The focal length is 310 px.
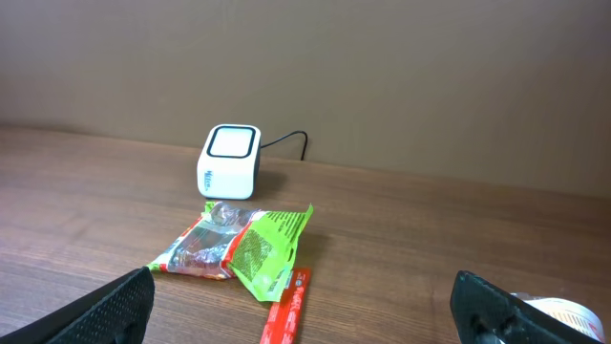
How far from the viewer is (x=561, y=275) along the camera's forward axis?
1.204 ft

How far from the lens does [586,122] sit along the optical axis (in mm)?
506

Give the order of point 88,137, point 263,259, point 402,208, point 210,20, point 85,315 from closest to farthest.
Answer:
point 85,315, point 263,259, point 402,208, point 210,20, point 88,137

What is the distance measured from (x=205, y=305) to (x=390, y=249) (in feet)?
0.756

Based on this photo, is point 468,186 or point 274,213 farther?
point 468,186

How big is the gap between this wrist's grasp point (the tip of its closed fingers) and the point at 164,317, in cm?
26.1

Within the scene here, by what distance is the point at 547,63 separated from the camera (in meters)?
0.480

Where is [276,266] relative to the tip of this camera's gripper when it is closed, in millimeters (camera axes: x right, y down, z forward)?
(-28, 68, 239)

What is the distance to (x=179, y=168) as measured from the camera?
0.584 m

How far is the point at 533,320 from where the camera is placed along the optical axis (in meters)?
0.064

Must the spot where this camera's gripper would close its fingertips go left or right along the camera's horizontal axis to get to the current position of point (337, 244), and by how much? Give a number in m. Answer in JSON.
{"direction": "right", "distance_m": 0.045}

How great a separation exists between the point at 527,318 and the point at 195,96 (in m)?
0.656

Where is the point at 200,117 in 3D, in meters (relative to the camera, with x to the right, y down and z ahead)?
(-0.217, -0.113, 0.653)

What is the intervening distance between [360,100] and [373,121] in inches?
1.85

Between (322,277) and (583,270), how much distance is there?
1.059 ft

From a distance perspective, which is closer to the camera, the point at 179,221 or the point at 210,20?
the point at 179,221

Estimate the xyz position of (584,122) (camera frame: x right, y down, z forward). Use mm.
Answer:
(465, -79, 506)

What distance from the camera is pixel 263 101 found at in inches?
23.90

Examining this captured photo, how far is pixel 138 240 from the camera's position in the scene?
0.393 meters

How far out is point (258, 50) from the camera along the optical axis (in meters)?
0.565

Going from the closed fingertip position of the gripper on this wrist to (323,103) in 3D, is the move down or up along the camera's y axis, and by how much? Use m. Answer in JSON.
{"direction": "up", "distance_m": 0.161}

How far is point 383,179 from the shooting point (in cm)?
57.9

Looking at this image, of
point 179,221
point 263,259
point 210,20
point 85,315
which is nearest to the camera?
point 85,315

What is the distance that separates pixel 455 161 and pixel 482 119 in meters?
0.086

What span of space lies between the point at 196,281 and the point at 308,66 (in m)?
0.401

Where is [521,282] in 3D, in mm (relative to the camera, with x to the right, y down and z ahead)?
(253, 129, 354)

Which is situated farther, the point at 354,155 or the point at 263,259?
the point at 354,155
